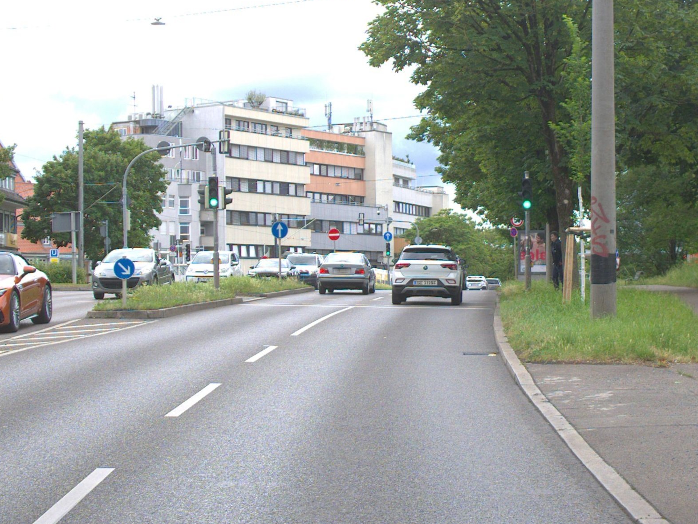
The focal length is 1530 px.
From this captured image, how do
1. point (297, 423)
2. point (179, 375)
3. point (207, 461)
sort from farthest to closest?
point (179, 375), point (297, 423), point (207, 461)

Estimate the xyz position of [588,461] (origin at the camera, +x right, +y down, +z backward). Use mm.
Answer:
(1690, 1401, -10786)

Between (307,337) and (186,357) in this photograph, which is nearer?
(186,357)

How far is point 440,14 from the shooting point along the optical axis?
31590 mm

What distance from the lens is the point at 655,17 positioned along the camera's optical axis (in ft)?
107

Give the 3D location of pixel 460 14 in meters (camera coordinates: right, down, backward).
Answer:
(2.30, -5.05, -31.40)

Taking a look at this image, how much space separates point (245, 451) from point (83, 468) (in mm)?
1482

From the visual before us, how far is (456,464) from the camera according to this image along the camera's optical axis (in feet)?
34.8

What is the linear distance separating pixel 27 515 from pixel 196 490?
122cm

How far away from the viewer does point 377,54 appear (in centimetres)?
3262

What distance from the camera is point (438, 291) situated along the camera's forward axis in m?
38.5

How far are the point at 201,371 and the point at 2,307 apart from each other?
847 centimetres

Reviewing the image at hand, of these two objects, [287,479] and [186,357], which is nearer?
[287,479]

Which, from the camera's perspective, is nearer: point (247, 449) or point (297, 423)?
point (247, 449)

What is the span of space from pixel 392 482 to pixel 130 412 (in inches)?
164

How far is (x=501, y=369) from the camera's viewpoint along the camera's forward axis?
18.9m

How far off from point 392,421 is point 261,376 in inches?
167

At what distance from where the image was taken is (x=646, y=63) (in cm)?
3604

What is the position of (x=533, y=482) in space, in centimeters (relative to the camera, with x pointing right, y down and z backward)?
(119, 141, -983)

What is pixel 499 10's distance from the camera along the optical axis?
3266 cm

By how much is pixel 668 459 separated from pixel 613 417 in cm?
258

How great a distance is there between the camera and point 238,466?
10.2 meters

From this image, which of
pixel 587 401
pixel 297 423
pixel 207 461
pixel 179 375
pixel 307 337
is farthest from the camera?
pixel 307 337
